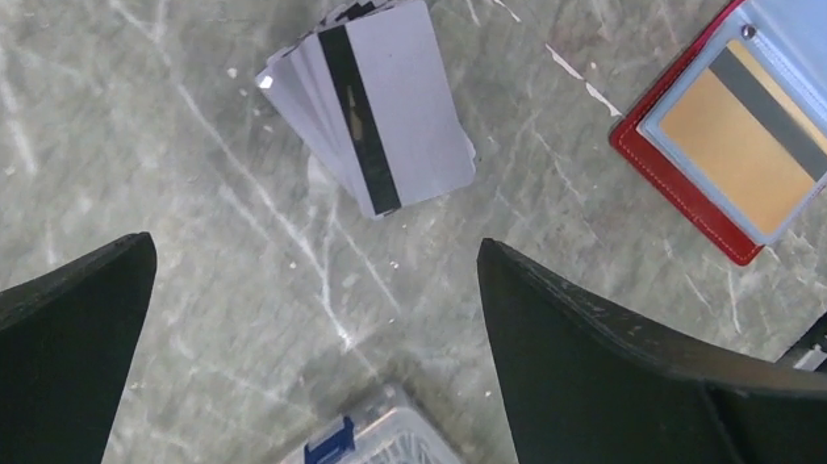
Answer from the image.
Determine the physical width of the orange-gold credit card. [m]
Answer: About 0.05 m
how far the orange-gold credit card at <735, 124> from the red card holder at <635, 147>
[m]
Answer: About 0.05 m
